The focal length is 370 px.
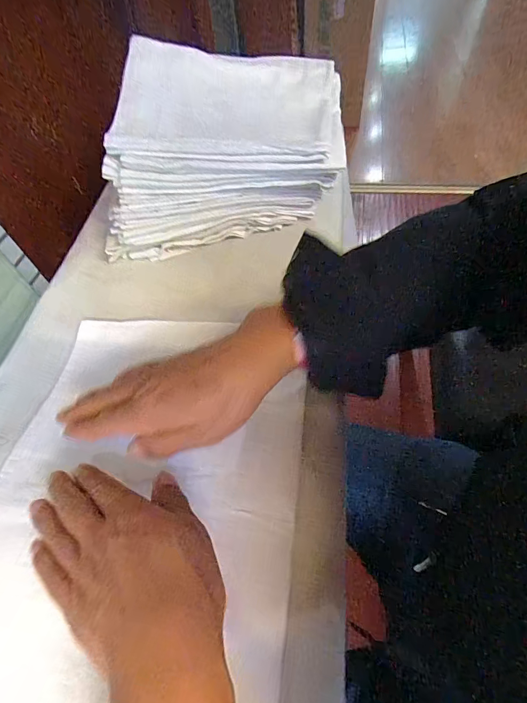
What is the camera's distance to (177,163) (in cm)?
44.5

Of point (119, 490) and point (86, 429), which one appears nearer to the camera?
point (119, 490)

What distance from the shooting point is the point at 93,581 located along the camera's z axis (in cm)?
21.6

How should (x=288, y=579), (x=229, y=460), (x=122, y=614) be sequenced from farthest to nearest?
(x=229, y=460) > (x=288, y=579) > (x=122, y=614)

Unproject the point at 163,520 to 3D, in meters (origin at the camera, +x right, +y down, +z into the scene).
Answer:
(-0.064, 0.107, 0.233)

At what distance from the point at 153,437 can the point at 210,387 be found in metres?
0.057

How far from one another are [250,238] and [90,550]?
0.423 metres

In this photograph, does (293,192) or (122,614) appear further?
(293,192)

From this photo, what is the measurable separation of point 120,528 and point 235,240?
0.402 meters

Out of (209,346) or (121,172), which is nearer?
(209,346)

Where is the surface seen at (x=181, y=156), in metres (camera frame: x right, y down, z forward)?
(-0.099, -0.236, 0.442)

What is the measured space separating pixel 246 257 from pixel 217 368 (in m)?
0.311

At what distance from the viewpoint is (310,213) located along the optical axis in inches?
20.63

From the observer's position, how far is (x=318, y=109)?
499 millimetres

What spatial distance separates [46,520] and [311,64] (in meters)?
0.590

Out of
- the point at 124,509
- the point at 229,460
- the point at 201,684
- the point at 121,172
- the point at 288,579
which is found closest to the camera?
the point at 201,684

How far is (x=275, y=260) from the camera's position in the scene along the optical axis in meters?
0.544

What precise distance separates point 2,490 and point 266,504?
0.235 metres

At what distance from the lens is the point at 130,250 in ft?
1.621

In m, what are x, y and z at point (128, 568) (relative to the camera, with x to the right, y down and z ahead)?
(-0.078, 0.125, 0.211)

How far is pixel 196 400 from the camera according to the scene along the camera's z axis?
0.254m

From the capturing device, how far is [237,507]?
30.6cm

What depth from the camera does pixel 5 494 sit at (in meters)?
0.323
